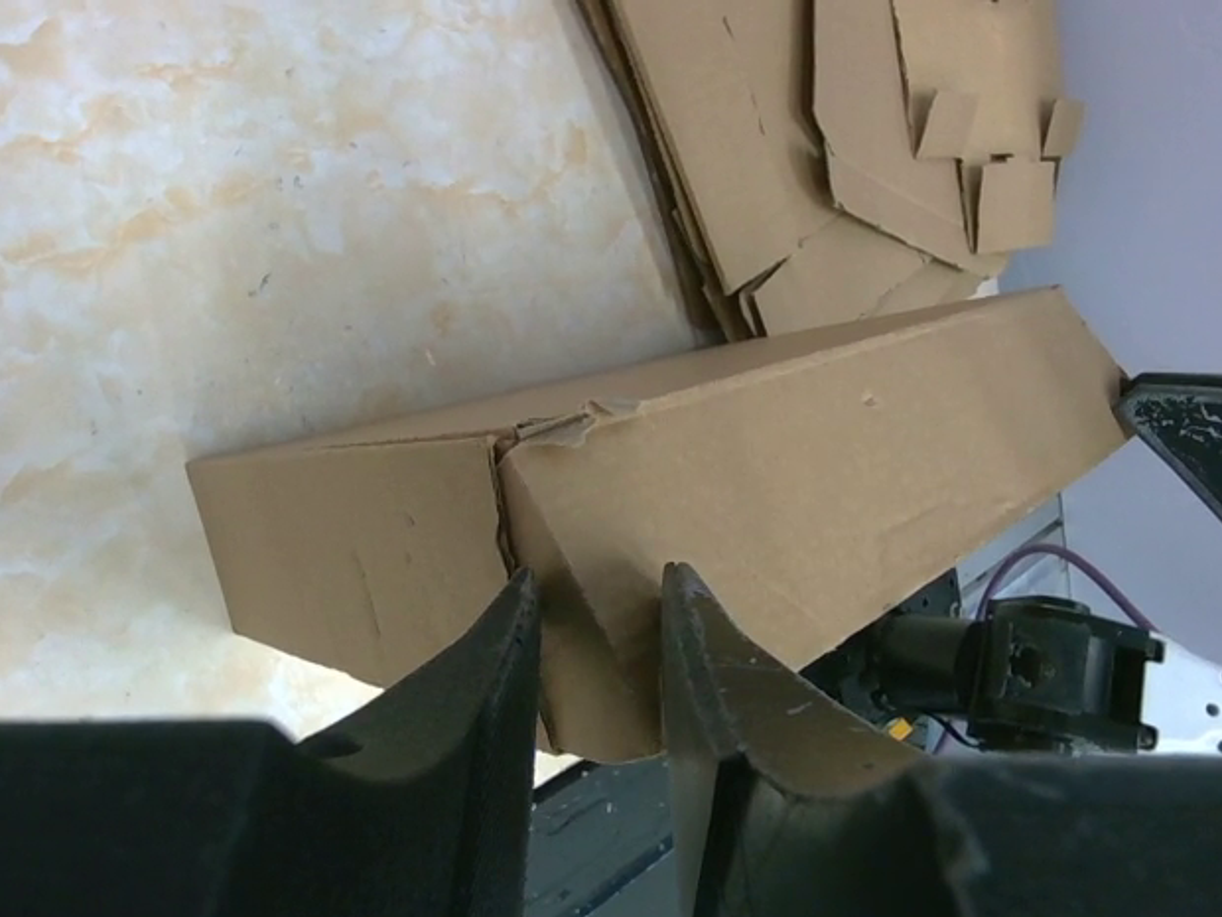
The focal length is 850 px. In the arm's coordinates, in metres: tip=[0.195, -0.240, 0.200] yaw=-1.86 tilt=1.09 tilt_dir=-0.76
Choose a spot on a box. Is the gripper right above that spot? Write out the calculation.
Box: pixel (809, 462)
Where the gripper would land: (603, 583)
Offset right in the image ≈ 0.064 m
Offset up in the image ≈ 0.024 m
Image right, in the arm's axes = (cos(yaw), sin(yaw)) = (cos(-1.86), sin(-1.86)) = (-0.285, -0.958)
Image up, in the arm's axes = (-sin(yaw), cos(yaw)) = (0.958, -0.285)
Move = offset right · image right + offset up · image up = 0.064 · (-0.285, -0.958) + 0.024 · (0.958, -0.285) = (0.005, -0.068) m
New position = tip + move = (0.195, -0.240) + (0.005, -0.068) = (0.200, -0.308) m
Length of the move = √(0.005² + (-0.068)²) = 0.068 m
Lined up (within 0.02 m)? 0.068 ≥ 0.02, so no
